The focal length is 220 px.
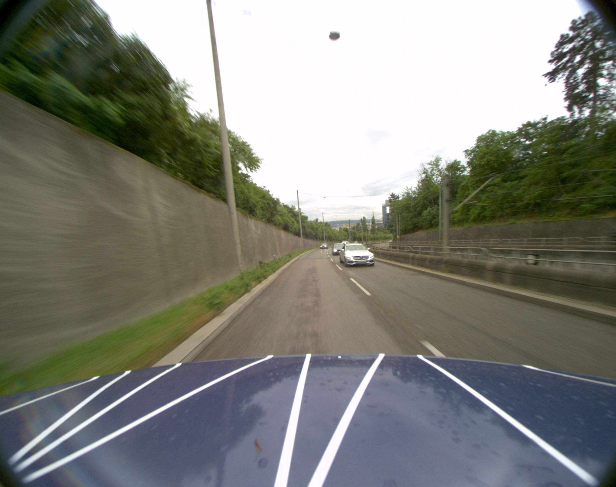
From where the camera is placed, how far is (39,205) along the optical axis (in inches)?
109

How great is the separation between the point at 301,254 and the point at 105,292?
25.4m

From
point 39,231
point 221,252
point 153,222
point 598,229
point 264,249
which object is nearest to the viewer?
point 39,231

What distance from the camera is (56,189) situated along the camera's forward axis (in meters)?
2.99

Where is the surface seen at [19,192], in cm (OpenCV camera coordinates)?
(-347, -64, 259)

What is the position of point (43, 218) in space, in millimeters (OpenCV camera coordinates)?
(-3437, -354, 2801)

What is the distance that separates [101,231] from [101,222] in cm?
14

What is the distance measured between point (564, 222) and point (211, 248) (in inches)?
1152

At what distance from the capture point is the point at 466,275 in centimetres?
759

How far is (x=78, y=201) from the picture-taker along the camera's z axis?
327cm

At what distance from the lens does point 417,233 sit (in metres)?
54.2

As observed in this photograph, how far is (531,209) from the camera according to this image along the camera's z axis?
24.8m

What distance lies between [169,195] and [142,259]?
6.37 ft

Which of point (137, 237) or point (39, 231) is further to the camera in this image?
point (137, 237)

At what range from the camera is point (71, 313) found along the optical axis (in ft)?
9.58

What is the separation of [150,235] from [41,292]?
2167 mm

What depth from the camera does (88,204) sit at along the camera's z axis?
343 cm

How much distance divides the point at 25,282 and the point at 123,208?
1.89 meters

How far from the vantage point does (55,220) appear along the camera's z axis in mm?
2927

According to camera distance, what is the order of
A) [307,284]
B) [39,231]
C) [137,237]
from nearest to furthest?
[39,231]
[137,237]
[307,284]

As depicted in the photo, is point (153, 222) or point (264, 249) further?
point (264, 249)

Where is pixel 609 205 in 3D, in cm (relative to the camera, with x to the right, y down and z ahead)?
(2493, -337, 1795)
